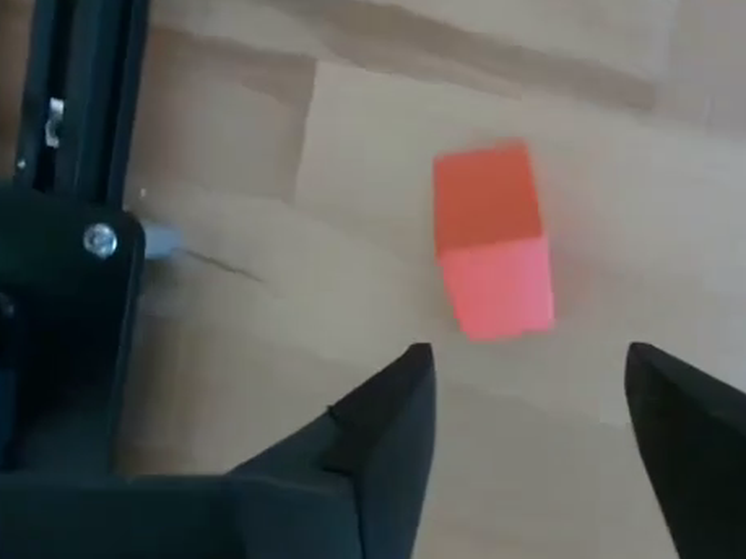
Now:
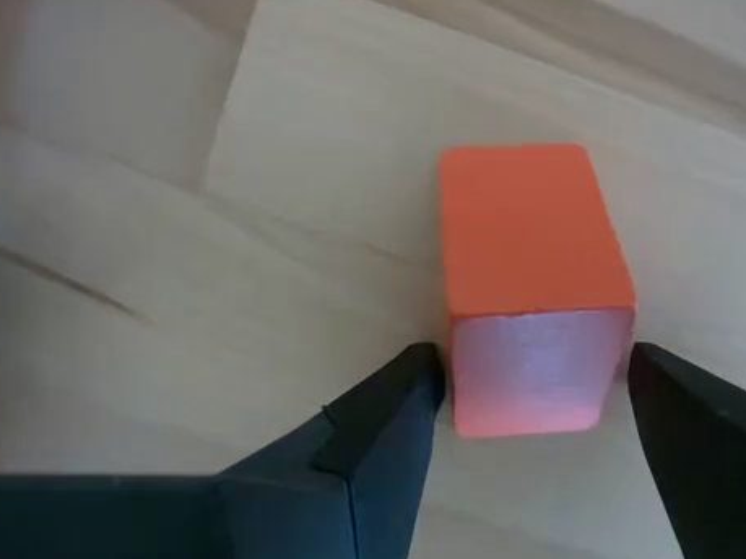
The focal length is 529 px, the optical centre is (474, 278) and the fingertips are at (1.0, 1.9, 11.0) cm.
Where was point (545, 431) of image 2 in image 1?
[520, 330]
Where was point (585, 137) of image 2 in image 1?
[528, 137]
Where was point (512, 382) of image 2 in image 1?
[487, 293]
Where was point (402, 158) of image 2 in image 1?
[410, 168]
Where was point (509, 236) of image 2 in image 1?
[473, 208]
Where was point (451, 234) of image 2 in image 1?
[438, 211]
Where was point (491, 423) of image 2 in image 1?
[483, 326]
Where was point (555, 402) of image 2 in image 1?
[519, 308]
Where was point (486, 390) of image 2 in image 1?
[473, 299]
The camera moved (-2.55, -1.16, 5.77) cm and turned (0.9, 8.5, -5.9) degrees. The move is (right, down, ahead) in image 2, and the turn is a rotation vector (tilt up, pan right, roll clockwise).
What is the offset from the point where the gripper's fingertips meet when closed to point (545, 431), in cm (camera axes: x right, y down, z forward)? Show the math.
Same point in image 1: (520, 330)
Lens distortion: small
Corrected for the turn = (520, 330) rotated by (-0.9, -8.5, 5.9) degrees = (435, 339)
Parallax in x = 435 - 545 = -110 px
Pixels from centre = 435 - 474 = -39 px
Depth = (focal length · move right - pixels from centre · move ahead) / parallax = (529 · (-2.55) - (-39) · 5.77) / (-110) = (-1348.95 - (-225.03)) / (-110) = -1123.92 / (-110) = 10.2 cm
Right of the camera = (x - centre x) · depth / focal length = (545 - 474) · 10.2 / 529 = 1.4 cm
Down from the camera = (y - centre y) · depth / focal length = (431 - 278) · 10.2 / 529 = 3.0 cm
From the fingertips = (right, down, depth) - fingertips = (1.4, 3.0, 10.2) - (1.0, 1.9, 11.0) = (0.4, 1.1, -0.8) cm
Between the fingers? yes
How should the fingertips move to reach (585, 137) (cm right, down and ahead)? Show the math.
Same point in image 1: (528, 137)
Lens distortion: small
Corrected for the turn = (528, 137) rotated by (-0.9, -8.5, 5.9) degrees = (463, 149)
Parallax in x = 463 - 585 = -122 px
Pixels from centre = 463 - 474 = -11 px
Depth = (focal length · move right - pixels from centre · move ahead) / parallax = (529 · (-2.55) - (-11) · 5.77) / (-122) = (-1348.95 - (-63.47)) / (-122) = -1285.48 / (-122) = 10.5 cm
Right of the camera = (x - centre x) · depth / focal length = (585 - 474) · 10.5 / 529 = 2.2 cm
Down from the camera = (y - centre y) · depth / focal length = (137 - 278) · 10.5 / 529 = -2.8 cm
From the fingertips = (right, down, depth) - fingertips = (2.2, -2.8, 10.5) - (1.0, 1.9, 11.0) = (1.2, -4.7, -0.5) cm
Between the fingers? no
